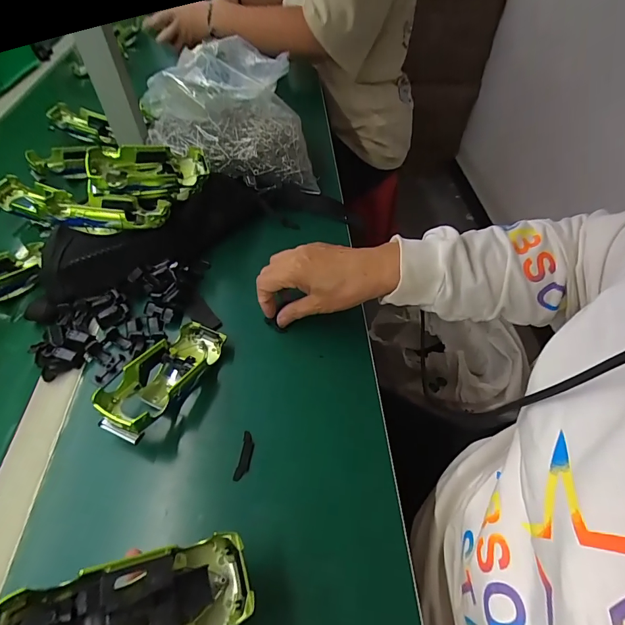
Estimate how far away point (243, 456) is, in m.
0.34
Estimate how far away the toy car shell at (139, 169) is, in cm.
46.4
